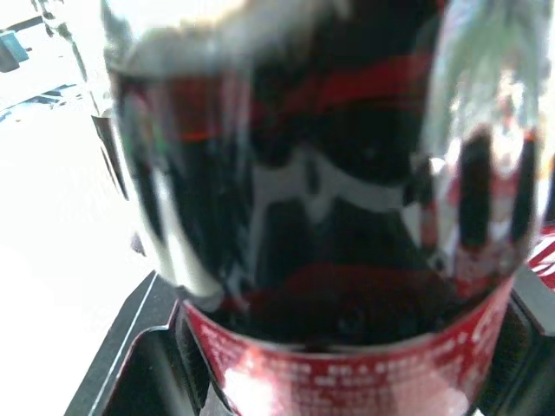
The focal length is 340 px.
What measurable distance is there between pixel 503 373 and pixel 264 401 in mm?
43

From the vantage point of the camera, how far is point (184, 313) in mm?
62

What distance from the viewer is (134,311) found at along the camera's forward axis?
2.45 inches

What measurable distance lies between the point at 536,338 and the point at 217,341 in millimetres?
53

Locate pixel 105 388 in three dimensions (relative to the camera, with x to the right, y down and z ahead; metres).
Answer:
(-0.026, 0.029, 0.053)

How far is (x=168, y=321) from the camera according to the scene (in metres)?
0.060

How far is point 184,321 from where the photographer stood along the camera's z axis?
6.3 cm

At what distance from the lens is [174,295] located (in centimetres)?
6.3

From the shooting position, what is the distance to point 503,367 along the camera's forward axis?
61 millimetres

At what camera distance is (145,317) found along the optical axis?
0.200 feet

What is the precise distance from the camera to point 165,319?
0.060 metres

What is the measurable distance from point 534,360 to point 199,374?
5.9 cm

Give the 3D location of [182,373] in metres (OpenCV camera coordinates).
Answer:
(-0.017, 0.031, 0.064)

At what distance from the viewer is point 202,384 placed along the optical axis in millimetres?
68

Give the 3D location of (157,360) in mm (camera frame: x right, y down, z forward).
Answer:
(-21, 27, 60)
